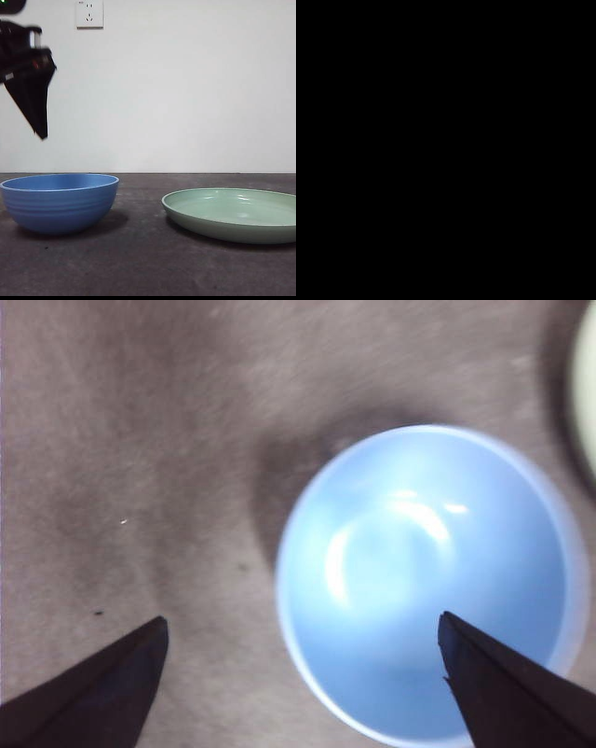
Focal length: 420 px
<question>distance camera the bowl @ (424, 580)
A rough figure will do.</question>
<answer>23 cm</answer>
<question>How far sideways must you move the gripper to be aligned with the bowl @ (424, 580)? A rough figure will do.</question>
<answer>right by 6 cm</answer>
